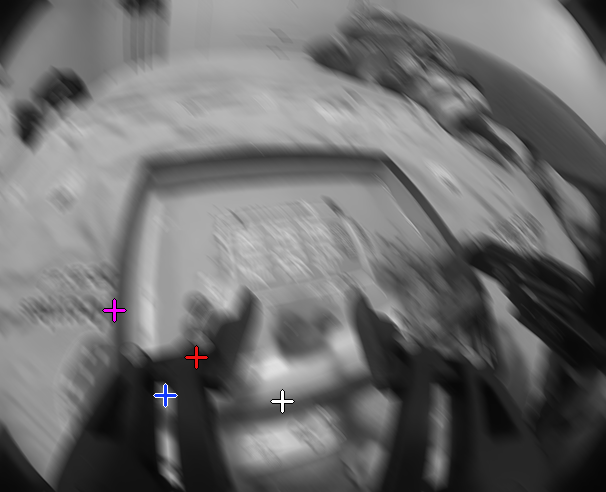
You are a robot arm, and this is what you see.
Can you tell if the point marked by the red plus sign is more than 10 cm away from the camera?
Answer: No
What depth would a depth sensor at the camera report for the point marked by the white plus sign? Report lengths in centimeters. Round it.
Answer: 10 cm
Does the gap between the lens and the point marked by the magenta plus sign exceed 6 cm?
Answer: Yes
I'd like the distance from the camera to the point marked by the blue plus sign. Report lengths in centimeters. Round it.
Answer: 11 cm
